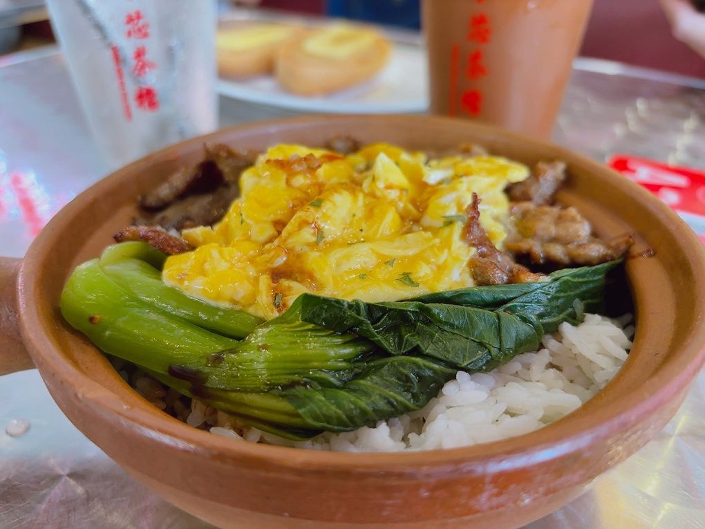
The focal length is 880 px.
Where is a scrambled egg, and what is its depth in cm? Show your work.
Position in the image: (343, 228)
Endpoints: (166, 265), (527, 175)
Apparent span = sqrt((527 - 166)^2 + (265 - 175)^2) = 372 px
Real span: about 11.5 cm
Distance from the camera = focal length * real span / apparent span = 880 * 11.5 / 372 = 27.2 cm
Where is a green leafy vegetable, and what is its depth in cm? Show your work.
Position in the image: (314, 341)
Endpoints: (65, 315), (598, 307)
Apparent span = sqrt((598 - 65)^2 + (315 - 307)^2) = 533 px
Real span: about 14.7 cm
Distance from the camera = focal length * real span / apparent span = 880 * 14.7 / 533 = 24.3 cm
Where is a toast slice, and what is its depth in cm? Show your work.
Position in the image: (331, 59)
Endpoints: (275, 72), (390, 45)
Apparent span = sqrt((390 - 275)^2 + (72 - 45)^2) = 118 px
Real span: about 7.0 cm
Distance from the camera = focal length * real span / apparent span = 880 * 7.0 / 118 = 52.2 cm
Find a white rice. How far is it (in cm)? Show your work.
Position in the image: (480, 395)
Endpoints: (190, 424), (624, 360)
Apparent span = sqrt((624 - 190)^2 + (424 - 360)^2) = 439 px
Real span: about 12.2 cm
Distance from the camera = focal length * real span / apparent span = 880 * 12.2 / 439 = 24.5 cm
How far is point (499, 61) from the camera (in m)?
0.39
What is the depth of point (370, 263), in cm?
25.9
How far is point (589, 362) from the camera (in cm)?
25.5
